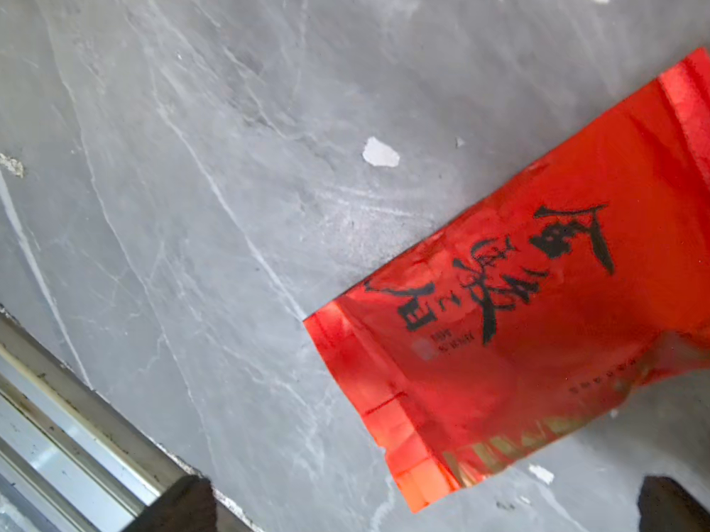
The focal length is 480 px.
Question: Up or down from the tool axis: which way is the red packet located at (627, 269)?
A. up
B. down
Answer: A.

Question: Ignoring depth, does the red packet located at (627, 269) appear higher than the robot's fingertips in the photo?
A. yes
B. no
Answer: A.

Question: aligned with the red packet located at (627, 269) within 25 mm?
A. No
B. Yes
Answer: A.

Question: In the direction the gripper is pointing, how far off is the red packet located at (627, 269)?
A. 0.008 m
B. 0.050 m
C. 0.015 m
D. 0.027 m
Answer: D.

